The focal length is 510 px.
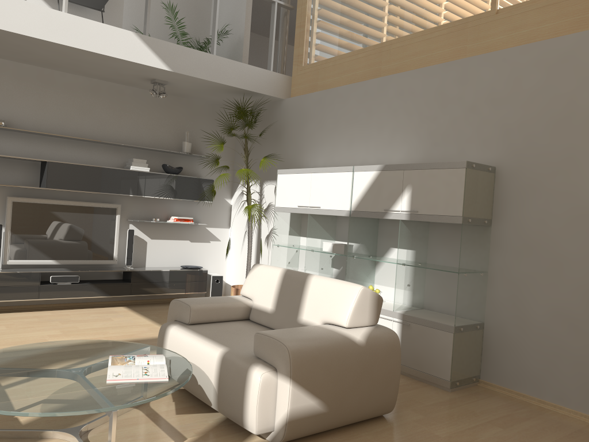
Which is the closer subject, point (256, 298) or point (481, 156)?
point (256, 298)

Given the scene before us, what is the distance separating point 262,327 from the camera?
145 inches

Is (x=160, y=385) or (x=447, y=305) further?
(x=447, y=305)

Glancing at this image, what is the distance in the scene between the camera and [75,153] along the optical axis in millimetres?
5942

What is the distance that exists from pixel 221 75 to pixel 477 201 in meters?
3.30

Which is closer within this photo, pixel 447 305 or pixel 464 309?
pixel 464 309

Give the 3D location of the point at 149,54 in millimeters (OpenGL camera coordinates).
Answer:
(-1504, 1731, -5302)

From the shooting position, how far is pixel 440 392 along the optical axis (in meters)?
3.84

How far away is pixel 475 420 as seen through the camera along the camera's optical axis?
333 cm

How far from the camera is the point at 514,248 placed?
3.94 metres

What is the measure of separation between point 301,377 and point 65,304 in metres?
4.22

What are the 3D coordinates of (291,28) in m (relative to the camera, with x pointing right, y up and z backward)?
(-0.06, 4.28, -11.35)

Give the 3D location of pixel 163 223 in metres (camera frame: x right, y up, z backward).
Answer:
(-1.71, -0.03, -6.65)

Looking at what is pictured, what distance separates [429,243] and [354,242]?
697 millimetres

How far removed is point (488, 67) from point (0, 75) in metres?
4.90

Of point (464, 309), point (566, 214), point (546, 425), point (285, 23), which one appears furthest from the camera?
point (285, 23)

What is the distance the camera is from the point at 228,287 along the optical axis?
7230mm

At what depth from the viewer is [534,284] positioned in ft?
12.5

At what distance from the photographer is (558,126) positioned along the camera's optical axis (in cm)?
372

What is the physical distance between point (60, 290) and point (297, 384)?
3920 mm

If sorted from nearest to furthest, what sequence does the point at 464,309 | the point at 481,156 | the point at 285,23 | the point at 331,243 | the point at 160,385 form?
the point at 160,385 < the point at 464,309 < the point at 481,156 < the point at 331,243 < the point at 285,23

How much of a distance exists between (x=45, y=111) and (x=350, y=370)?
467 cm

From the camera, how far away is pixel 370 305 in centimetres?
325
